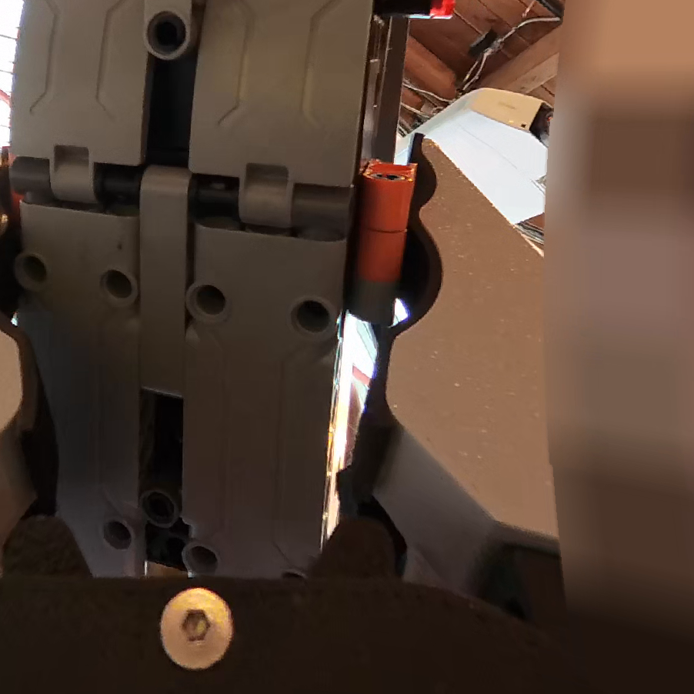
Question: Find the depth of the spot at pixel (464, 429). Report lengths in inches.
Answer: 3.1 inches

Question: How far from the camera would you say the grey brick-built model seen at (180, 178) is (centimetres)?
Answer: 9.1 centimetres

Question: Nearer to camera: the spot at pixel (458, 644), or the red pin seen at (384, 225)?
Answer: The spot at pixel (458, 644)

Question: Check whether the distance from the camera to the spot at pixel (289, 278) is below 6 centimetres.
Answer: No

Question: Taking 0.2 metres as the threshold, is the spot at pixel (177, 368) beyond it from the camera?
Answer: No

